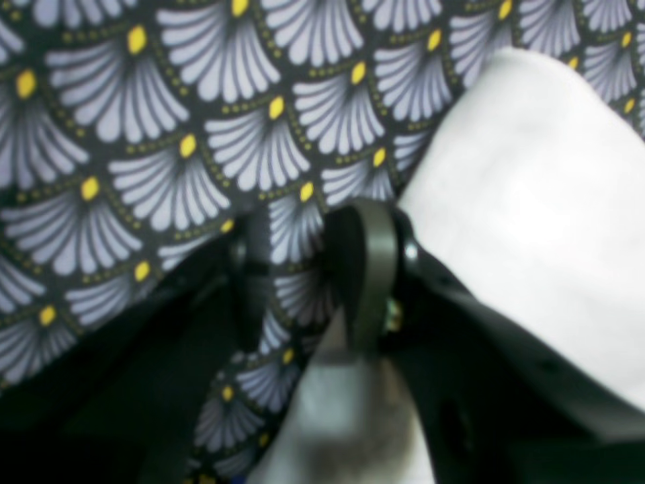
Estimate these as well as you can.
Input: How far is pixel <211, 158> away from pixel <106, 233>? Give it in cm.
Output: ~3.7 cm
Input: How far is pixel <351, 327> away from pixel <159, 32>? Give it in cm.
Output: ~9.2 cm
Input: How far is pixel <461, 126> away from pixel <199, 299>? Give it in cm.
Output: ~10.1 cm
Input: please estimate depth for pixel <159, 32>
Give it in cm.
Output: ~9.4 cm
